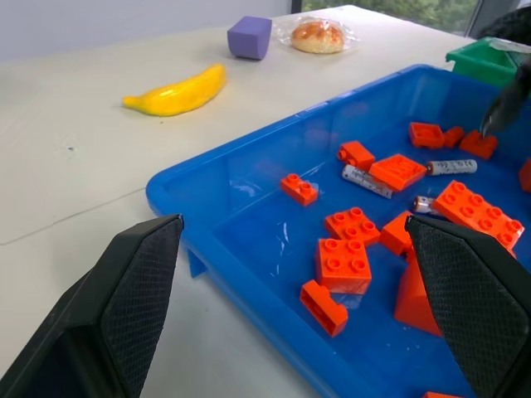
Q1. Assuming they are the same real size, which would fill less of this camera's frame, the silver battery located at (353, 174) or the orange brick located at (330, 314)?
1. the orange brick
2. the silver battery
A1. 2. the silver battery

Q2. Pulled directly away from the camera, would the silver battery located at (353, 174) lead the way ahead of the orange brick located at (330, 314)?
1. yes
2. no
A2. 1. yes

Q3. To protect a centred gripper from the silver battery located at (353, 174), on which side should a bumper pad go, left or right?
1. right
2. left
A3. 1. right

